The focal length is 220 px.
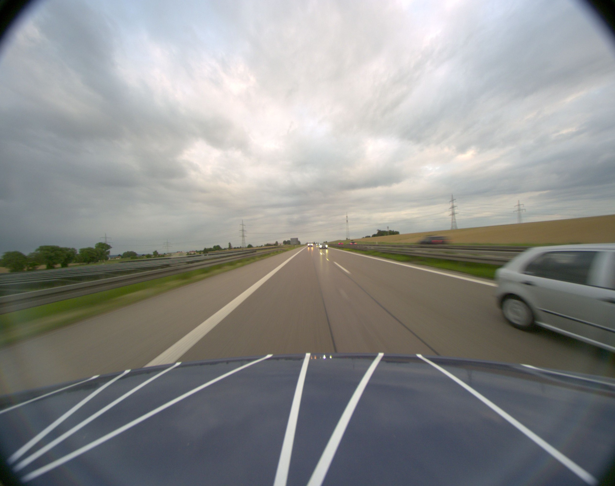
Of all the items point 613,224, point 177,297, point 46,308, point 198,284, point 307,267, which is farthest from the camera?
point 613,224

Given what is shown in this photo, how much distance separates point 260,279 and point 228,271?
4.15m

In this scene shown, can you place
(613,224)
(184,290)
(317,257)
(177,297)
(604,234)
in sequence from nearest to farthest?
1. (177,297)
2. (184,290)
3. (317,257)
4. (604,234)
5. (613,224)

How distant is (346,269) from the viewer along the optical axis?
41.7 feet

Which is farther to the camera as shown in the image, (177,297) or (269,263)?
(269,263)

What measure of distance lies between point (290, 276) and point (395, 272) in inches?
212

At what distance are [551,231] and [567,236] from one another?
18.9 metres

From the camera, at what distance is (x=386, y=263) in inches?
615

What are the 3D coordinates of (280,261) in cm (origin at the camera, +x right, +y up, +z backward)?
(-263, -148, -2034)

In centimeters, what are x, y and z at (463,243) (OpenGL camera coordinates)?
(1746, 24, -2445)

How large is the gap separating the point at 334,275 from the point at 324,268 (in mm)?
2894

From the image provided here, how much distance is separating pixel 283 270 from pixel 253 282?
13.3ft

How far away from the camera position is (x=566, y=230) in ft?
179

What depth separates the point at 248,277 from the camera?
10939 mm

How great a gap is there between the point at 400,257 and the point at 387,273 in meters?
8.22

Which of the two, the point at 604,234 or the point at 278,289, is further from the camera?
the point at 604,234

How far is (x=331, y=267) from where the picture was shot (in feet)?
47.0

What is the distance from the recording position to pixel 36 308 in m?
4.33

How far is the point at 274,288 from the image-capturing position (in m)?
8.15

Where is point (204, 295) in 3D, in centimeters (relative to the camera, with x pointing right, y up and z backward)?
(-354, -170, -733)

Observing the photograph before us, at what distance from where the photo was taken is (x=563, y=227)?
6300cm

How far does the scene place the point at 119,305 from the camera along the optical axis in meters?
6.16

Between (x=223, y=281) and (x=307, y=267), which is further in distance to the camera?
(x=307, y=267)
